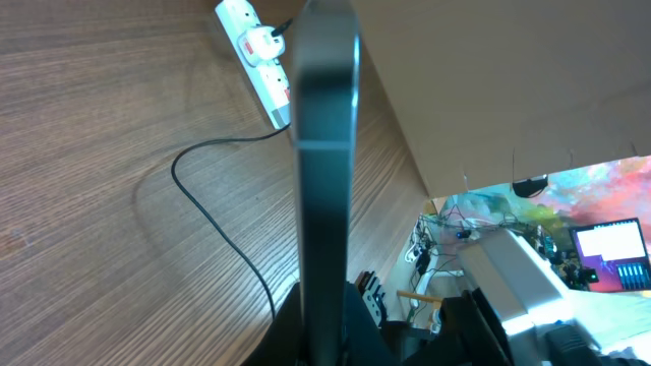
Q1. What's the length of the vector from the spot at pixel (201, 129) to the spot at pixel (527, 98) in centimeters?
A1. around 66.6 centimeters

Q2. Depth of the spot at pixel (504, 306) from the viewer in centimeters?
A2. around 11.7 centimeters

Q3. Which one is more in the foreground, the spot at pixel (359, 209) or the spot at pixel (201, 129)?
A3. the spot at pixel (201, 129)

Q4. Please compute the straight-line distance between the spot at pixel (156, 134) and the spot at pixel (71, 134). Measure in centimeters.
A4. around 8.2 centimeters

Q5. Checking: how far is the spot at pixel (71, 134) from my camera right now in centimeters?
A5. around 32.3 centimeters

Q6. Need to know if the spot at pixel (527, 98) is further from the camera than the spot at pixel (156, 134). Answer yes or no.
A6. yes

Q7. What depth would a depth sensor at the camera report for the spot at pixel (171, 300) in centimeters?
A7. around 36.2 centimeters

